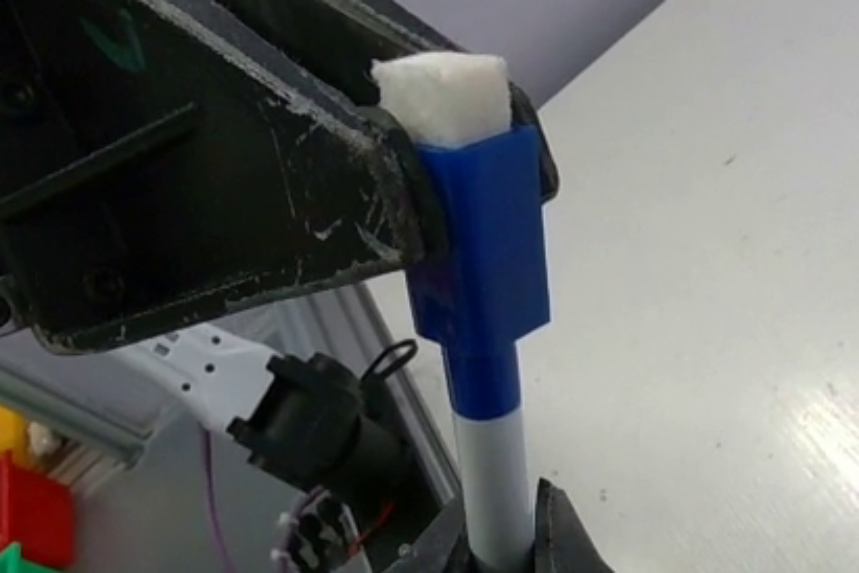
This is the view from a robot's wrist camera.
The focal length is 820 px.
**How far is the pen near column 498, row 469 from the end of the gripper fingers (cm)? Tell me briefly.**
Something like 4.6 cm.

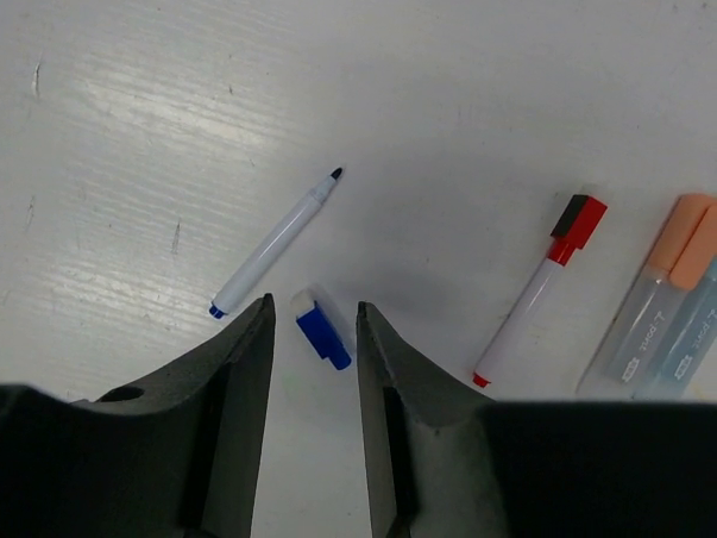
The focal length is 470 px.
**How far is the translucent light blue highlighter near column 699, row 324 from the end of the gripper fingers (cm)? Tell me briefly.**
Something like 20.6 cm.

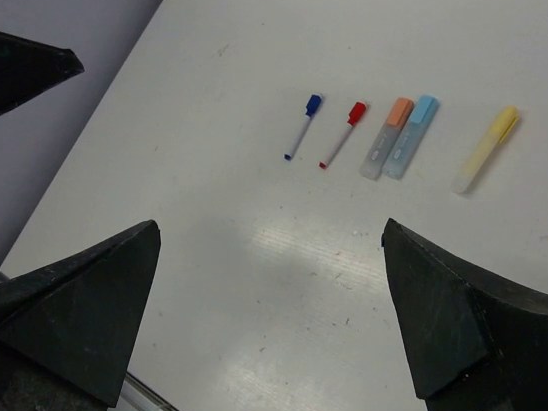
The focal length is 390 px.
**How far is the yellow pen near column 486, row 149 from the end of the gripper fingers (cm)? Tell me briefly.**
Something like 38.3 cm.

